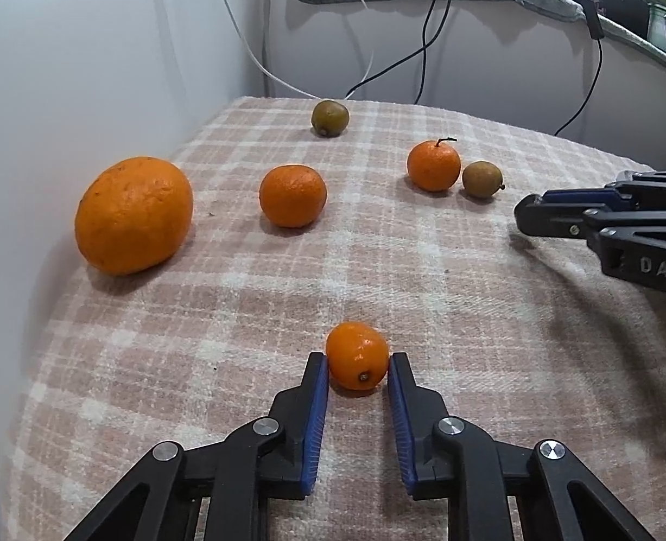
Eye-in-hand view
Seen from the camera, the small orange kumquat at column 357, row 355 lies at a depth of 11.1 cm.
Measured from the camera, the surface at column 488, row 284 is 15.7 cm away.
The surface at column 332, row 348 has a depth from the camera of 11.6 cm.
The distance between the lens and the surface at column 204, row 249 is 17.8 cm.
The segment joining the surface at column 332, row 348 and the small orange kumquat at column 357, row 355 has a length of 1.0 cm.
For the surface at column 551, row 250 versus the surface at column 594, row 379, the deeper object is the surface at column 551, row 250.
